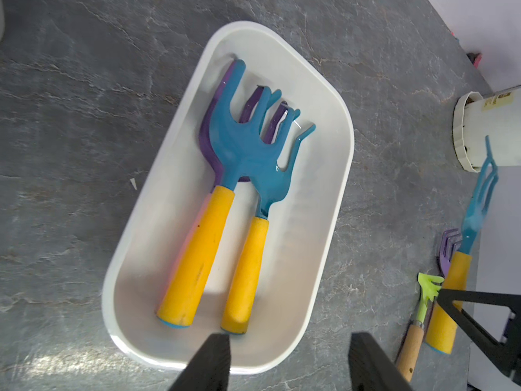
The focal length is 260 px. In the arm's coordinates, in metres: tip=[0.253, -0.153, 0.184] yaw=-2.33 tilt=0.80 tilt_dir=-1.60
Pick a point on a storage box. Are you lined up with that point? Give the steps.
Storage box: at (157, 209)
Where the gripper would land if it went straight down: (182, 275)
Gap right in the picture ≈ -0.009 m
Gap up in the picture ≈ 0.045 m
Picture right, in the arm's axes = (cos(yaw), sin(yaw)) = (cos(-2.33), sin(-2.33)) = (-0.688, -0.725)
Picture up, in the arm's axes = (-sin(yaw), cos(yaw)) = (0.725, -0.688)
Move = gap right × picture right + gap up × picture up = -0.009 × (-0.688, -0.725) + 0.045 × (0.725, -0.688) = (0.039, -0.024) m
Goal = tip + move = (0.253, -0.153) + (0.039, -0.024) = (0.292, -0.177) m
Distance to move = √(0.039² + (-0.024)²) = 0.046 m
Lined up (within 0.02 m)? 0.046 ≥ 0.02, so no
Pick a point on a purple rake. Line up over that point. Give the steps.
Purple rake: at (204, 128)
Where the gripper would land if it went straight down: (182, 275)
Gap right in the picture ≈ 0.021 m
Gap up in the picture ≈ 0.108 m
Picture right, in the arm's axes = (cos(yaw), sin(yaw)) = (cos(-2.33), sin(-2.33)) = (-0.688, -0.725)
Picture up, in the arm's axes = (-sin(yaw), cos(yaw)) = (0.725, -0.688)
Move = gap right × picture right + gap up × picture up = 0.021 × (-0.688, -0.725) + 0.108 × (0.725, -0.688) = (0.064, -0.090) m
Goal = tip + move = (0.253, -0.153) + (0.064, -0.090) = (0.317, -0.243) m
Distance to move = √(0.064² + (-0.090)²) = 0.110 m
Already lined up (within 0.02 m)? 0.110 ≥ 0.02, so no
